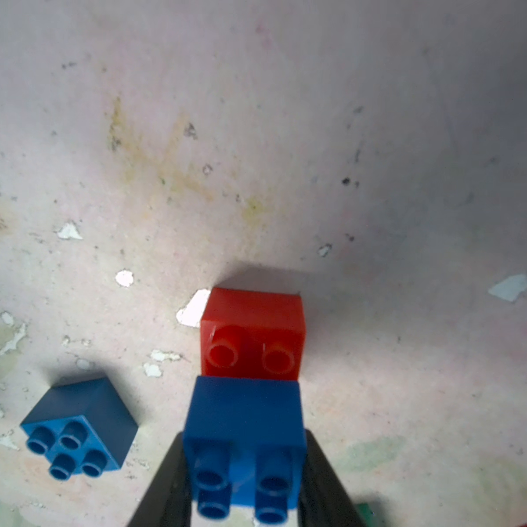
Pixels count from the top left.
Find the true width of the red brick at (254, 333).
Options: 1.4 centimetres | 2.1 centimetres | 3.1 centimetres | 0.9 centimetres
3.1 centimetres
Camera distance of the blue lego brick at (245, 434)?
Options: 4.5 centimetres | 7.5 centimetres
7.5 centimetres
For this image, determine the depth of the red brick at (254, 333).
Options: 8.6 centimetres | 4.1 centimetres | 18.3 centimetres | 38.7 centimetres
8.6 centimetres
